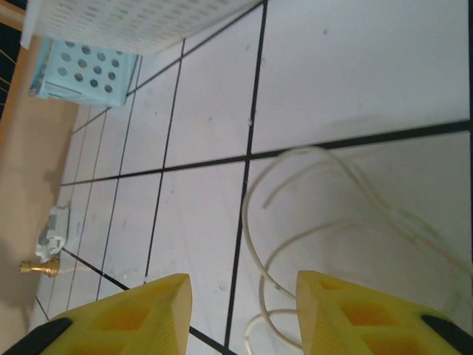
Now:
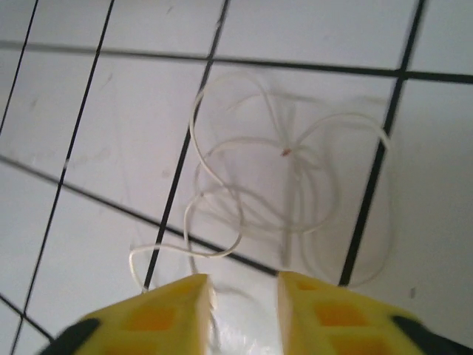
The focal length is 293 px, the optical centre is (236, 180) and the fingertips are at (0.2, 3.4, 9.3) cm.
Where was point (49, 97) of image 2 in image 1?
[133, 216]
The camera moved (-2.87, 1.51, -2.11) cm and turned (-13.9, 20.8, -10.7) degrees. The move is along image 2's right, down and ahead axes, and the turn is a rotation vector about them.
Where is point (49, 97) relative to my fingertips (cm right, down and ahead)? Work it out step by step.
Match in image 1: (133, 216)
Lens distortion: small
Without the rotation = (133, 216) rotated by (13.9, -20.8, 10.7) degrees = (-12, 108)
Shift in x = -12 - 49 = -61 px
Pixels from centre = -12 - 236 = -248 px
Depth = (focal length * move right - pixels from centre * move ahead) / shift = (293 * (-2.87) - (-248) * (-2.11)) / (-61) = (-840.91 - 523.28) / (-61) = -1364.19 / (-61) = 22.4 cm
Right of the camera ~ -14.5 cm
Down from the camera ~ -6.4 cm
Offset = (right, down, depth) - fingertips = (-14.5, -6.4, 22.4) - (0.2, 3.4, 9.3) = (-14.7, -9.8, 13.1) cm
Is that point where the fingertips would close? no
